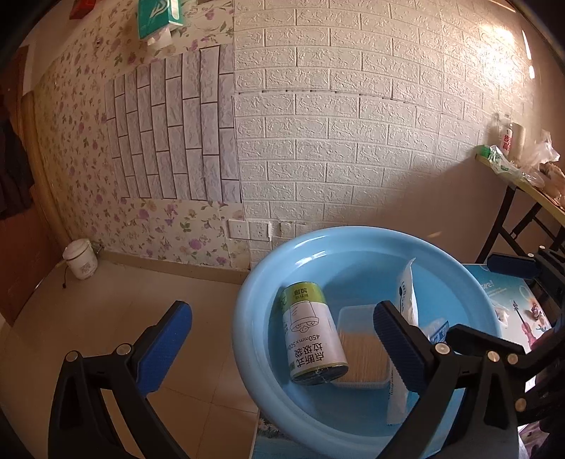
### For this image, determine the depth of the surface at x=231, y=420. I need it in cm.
roughly 55.9 centimetres

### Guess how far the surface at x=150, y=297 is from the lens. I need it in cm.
roughly 96.5 centimetres

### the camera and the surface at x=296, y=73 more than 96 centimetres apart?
no

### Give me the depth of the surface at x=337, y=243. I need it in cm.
roughly 25.4 centimetres

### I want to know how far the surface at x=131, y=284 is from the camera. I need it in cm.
roughly 102.1 centimetres

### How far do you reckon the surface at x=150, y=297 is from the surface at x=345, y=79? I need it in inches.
roughly 50.0 inches

